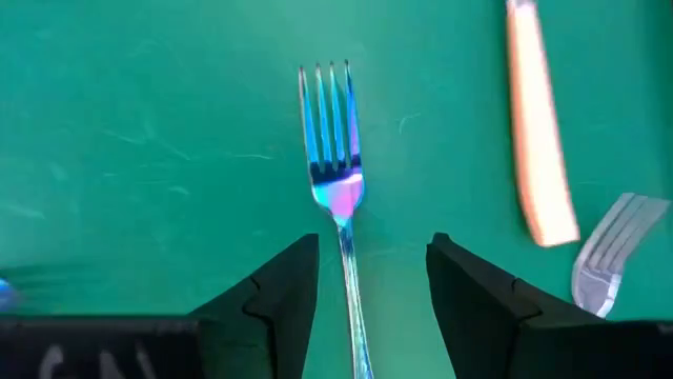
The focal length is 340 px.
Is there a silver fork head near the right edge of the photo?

Yes, at the lower right

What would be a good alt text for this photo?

A shiny rainbow-coloured fork lies on a green surface near a robot gripper, with other items around the edges.

Estimate the distance that separates point [610, 65] and point [340, 31]. Report lengths in centimeters.

approx 13 centimeters

the depth at the iridescent fork seen at [338, 190]? Report lengths in centimeters.

Around 16 centimeters.

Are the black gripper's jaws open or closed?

Open

Tell me the distance from the viewpoint to point [63, 153]. Report lengths in centimeters.

Around 15 centimeters.

how far away is point [190, 253] from the iridescent fork seen at [338, 190]
Report lengths in centimeters.

I get 7 centimeters.

